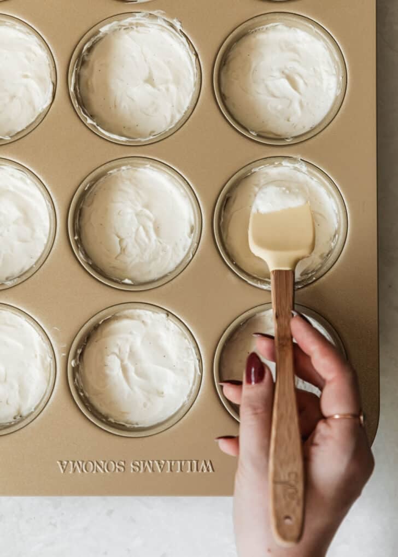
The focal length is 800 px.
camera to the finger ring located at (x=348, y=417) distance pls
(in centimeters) Approx. 36.1 cm
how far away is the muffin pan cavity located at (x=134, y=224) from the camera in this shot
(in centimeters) Approx. 45.0 cm
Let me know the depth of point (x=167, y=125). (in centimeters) Approx. 45.1 cm
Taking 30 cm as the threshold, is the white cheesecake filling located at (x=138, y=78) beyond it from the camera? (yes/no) Yes
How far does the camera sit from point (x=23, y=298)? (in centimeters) Approx. 43.7 cm
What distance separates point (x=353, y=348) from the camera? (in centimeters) Approx. 43.3 cm
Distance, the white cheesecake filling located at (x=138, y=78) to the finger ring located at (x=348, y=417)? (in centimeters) Approx. 22.6 cm
